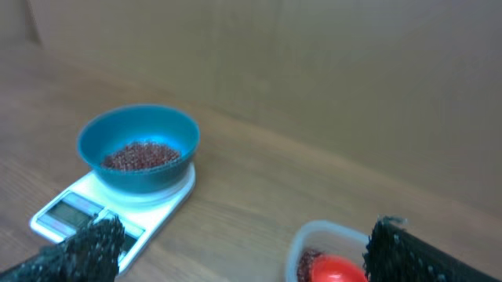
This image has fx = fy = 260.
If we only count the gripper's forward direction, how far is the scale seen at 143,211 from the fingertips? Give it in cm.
approx. 21.8 centimeters
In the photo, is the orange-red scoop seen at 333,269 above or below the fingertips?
below
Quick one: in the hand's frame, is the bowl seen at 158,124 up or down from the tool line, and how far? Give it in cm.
9.2 centimeters down
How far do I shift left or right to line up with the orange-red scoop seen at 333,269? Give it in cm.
10.5 centimeters to the right
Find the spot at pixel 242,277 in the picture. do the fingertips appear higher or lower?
higher
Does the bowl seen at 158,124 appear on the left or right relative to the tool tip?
left
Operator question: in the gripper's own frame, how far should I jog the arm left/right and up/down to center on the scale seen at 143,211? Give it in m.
0.153 meters to the left, 0.175 meters down
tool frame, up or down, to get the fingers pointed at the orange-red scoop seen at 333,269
down
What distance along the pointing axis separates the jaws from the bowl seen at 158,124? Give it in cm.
approx. 35.2 centimeters
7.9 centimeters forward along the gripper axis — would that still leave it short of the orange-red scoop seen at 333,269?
yep
